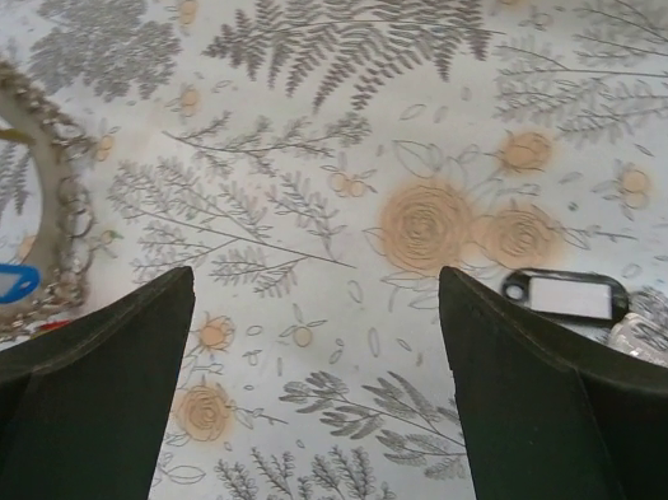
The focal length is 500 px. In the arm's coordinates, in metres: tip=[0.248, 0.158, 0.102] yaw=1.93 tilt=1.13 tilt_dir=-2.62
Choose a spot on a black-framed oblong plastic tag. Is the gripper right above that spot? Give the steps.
Black-framed oblong plastic tag: pixel (577, 298)
Where the gripper would land: (379, 298)
Offset right in the picture ≈ 0.083 m
Offset up in the picture ≈ -0.001 m
Picture right, in the arm's axes = (cos(yaw), sin(yaw)) = (cos(1.93), sin(1.93)) = (-0.352, 0.936)
Picture up, in the arm's axes = (-sin(yaw), cos(yaw)) = (-0.936, -0.352)
Move = offset right · picture right + offset up · picture up = 0.083 · (-0.352, 0.936) + (-0.001) · (-0.936, -0.352) = (-0.028, 0.078) m
Goal = tip + move = (0.248, 0.158) + (-0.028, 0.078) = (0.220, 0.236) m
Length of the move = √((-0.028)² + 0.078²) = 0.083 m
Lined up (within 0.02 m)? 0.083 ≥ 0.02, so no
